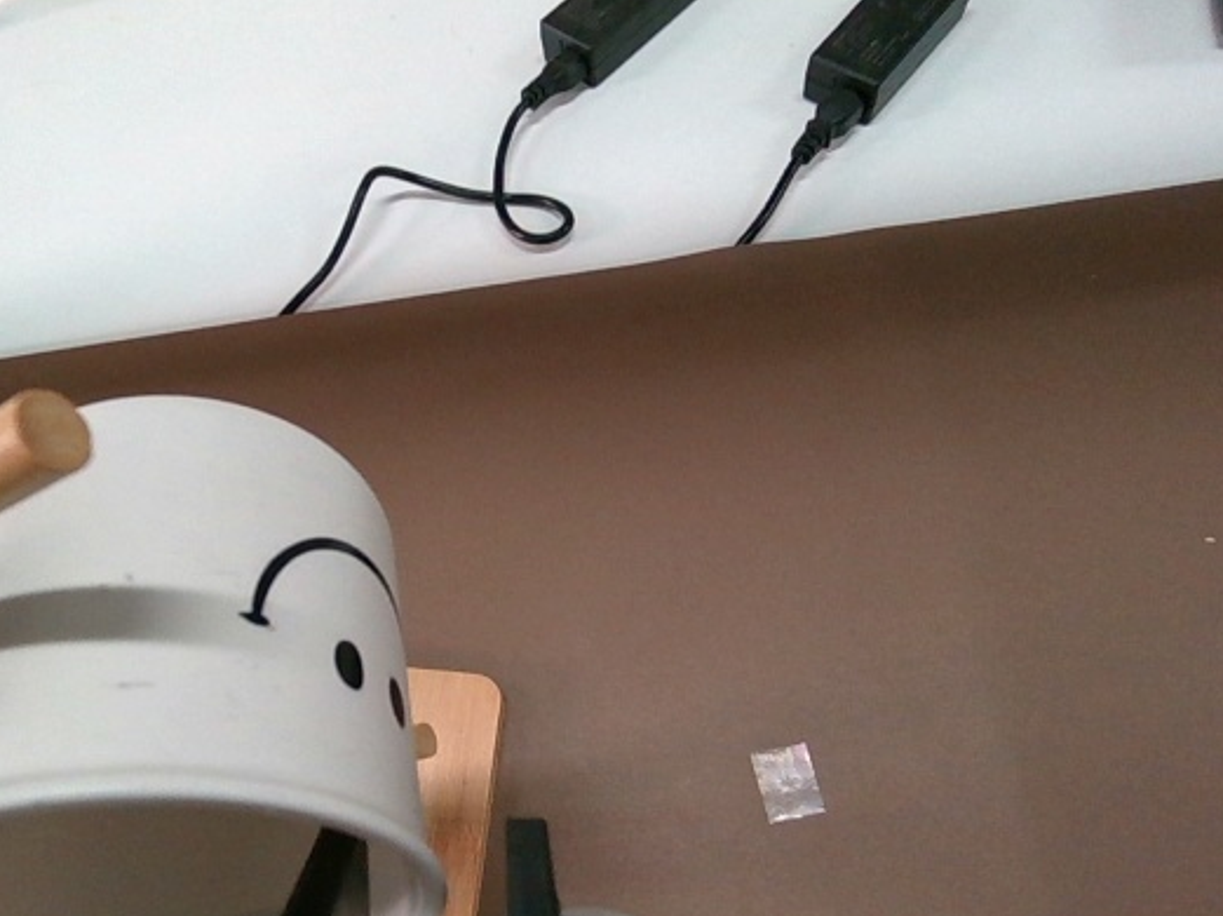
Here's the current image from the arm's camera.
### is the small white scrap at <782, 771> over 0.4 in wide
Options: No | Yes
Yes

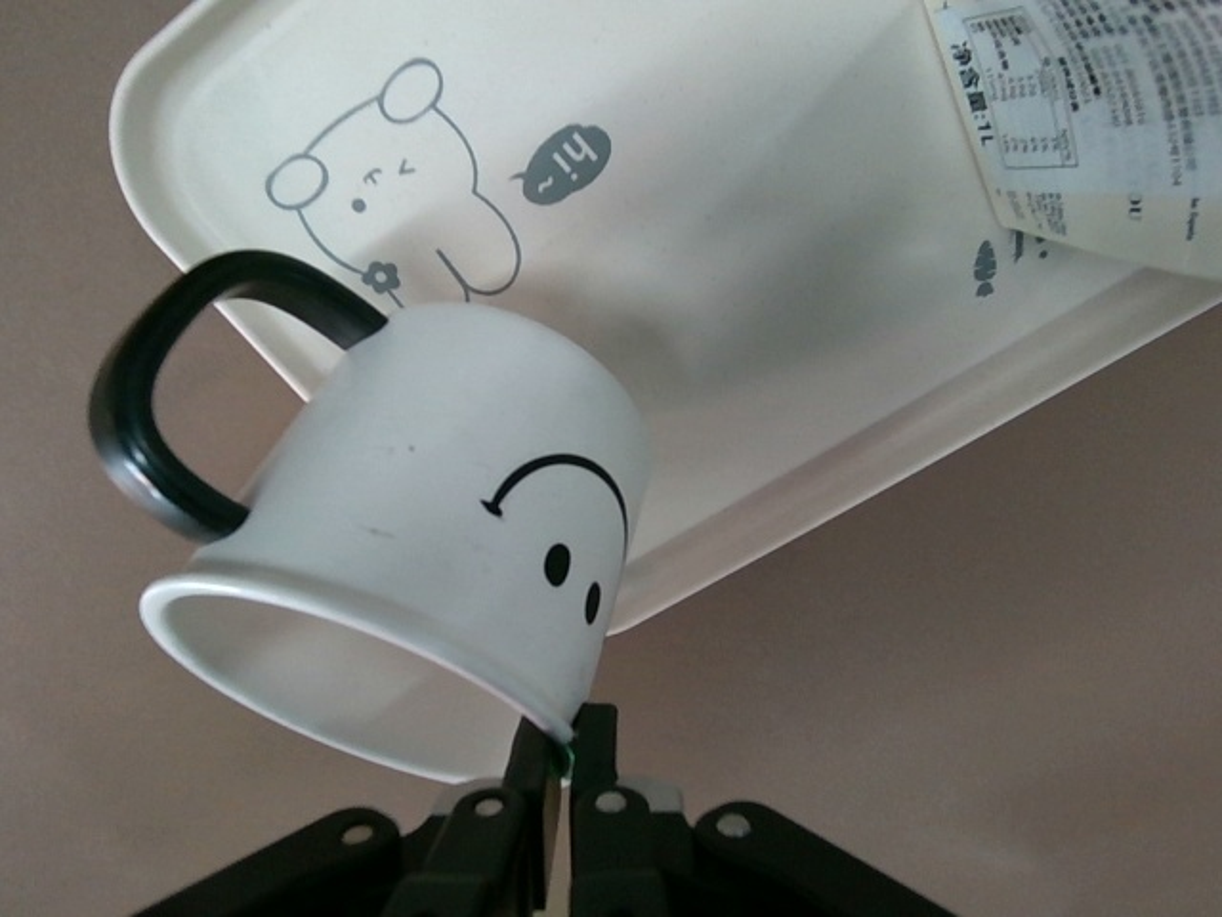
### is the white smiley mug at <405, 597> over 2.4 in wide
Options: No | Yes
Yes

